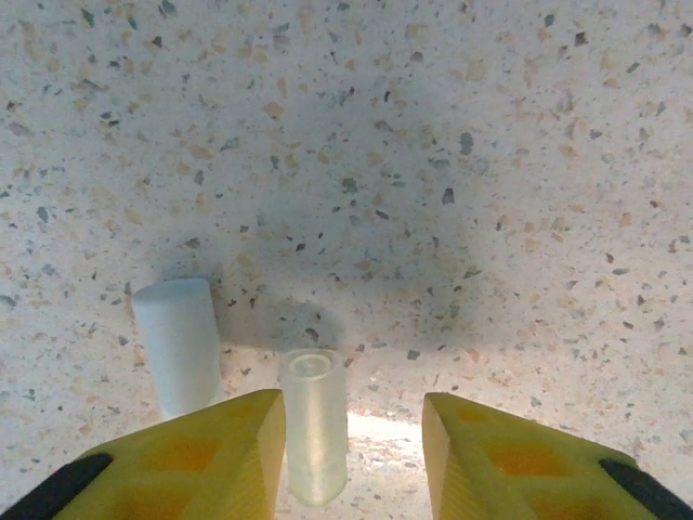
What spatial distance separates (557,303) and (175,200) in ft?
0.305

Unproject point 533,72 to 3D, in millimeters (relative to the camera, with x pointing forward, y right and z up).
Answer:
(87, 39, 39)

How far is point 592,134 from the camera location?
9.0 centimetres

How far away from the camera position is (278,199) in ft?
0.314

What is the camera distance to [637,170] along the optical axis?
91 mm

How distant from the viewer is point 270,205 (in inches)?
3.79

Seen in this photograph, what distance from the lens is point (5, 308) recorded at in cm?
10.6

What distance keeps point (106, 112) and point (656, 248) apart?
0.419 feet

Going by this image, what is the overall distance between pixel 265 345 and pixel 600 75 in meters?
0.096

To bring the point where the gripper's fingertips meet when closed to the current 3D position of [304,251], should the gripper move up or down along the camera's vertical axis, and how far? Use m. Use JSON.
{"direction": "up", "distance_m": 0.036}

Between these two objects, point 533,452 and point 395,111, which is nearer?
point 533,452

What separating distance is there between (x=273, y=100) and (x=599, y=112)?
0.227ft

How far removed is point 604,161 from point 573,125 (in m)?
0.011

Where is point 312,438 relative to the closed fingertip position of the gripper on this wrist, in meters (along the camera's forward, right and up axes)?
(0.013, -0.010, -0.011)

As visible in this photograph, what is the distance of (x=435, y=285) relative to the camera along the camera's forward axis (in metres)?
0.100

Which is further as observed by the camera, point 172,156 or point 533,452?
point 172,156

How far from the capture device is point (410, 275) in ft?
0.327

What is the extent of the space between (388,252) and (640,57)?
0.065 metres

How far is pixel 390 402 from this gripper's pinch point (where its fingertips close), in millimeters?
19

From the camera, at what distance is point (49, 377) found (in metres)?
0.111

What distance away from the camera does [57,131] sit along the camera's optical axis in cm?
9.3

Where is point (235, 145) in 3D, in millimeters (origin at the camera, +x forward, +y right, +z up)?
(93, -24, 25)

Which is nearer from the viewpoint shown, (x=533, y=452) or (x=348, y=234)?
(x=533, y=452)

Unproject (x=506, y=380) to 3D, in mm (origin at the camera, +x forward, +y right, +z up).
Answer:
(106, 41, -31)

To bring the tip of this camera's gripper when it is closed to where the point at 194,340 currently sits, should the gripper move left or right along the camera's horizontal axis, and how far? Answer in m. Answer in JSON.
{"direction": "left", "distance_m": 0.037}
